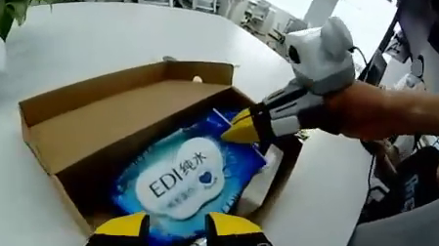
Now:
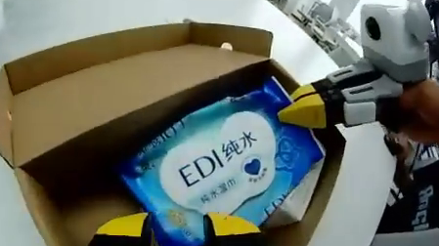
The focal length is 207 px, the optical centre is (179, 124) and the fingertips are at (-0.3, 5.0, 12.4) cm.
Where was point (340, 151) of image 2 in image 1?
[296, 153]
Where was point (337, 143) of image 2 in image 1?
[294, 146]
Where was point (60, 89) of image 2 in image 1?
[64, 123]
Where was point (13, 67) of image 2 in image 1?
[26, 105]
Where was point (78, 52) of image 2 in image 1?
[79, 92]
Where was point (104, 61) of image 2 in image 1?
[98, 99]
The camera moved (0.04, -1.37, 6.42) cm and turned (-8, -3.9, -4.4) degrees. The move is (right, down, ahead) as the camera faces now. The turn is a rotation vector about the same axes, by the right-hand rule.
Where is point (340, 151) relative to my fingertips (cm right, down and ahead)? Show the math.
Match in image 1: (296, 153)
Lens distortion: too large to triangulate
Depth ≈ 18.0 cm
Right of the camera ≈ 18.2 cm
Down from the camera ≈ 3.1 cm
From the fingertips = (right, down, depth) − fingertips = (18.2, 3.1, 18.0) − (-0.3, 5.0, 12.4) = (18.5, -1.9, 5.6) cm
Between the fingers? no
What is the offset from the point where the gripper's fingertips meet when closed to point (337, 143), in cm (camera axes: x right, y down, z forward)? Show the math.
Match in image 1: (294, 146)
Lens distortion: too large to triangulate
Depth ≈ 19.4 cm
Right of the camera ≈ 19.0 cm
Down from the camera ≈ 2.4 cm
From the fingertips = (right, down, depth) − fingertips = (19.0, 2.4, 19.4) − (-0.3, 5.0, 12.4) = (19.3, -2.6, 7.0) cm
Between the fingers? no
